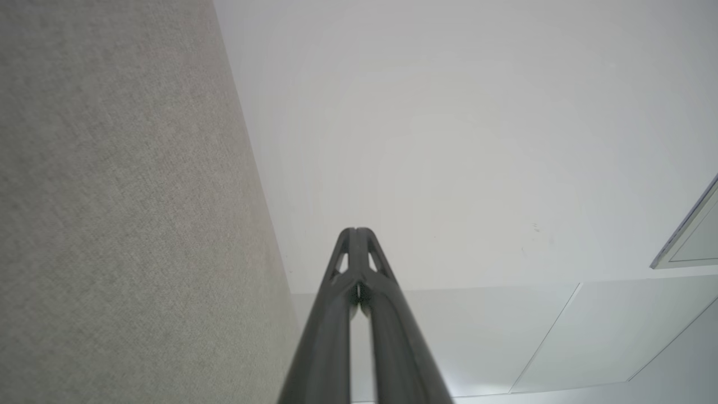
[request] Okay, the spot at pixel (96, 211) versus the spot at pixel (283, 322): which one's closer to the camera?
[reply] spot at pixel (96, 211)
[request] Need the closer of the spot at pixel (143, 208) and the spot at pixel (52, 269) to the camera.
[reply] spot at pixel (52, 269)
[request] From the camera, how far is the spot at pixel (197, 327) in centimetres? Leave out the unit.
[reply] 23.7
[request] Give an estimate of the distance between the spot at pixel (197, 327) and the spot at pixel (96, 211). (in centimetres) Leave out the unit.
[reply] 13.7
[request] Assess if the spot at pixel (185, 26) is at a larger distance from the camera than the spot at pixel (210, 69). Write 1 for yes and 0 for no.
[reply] 0
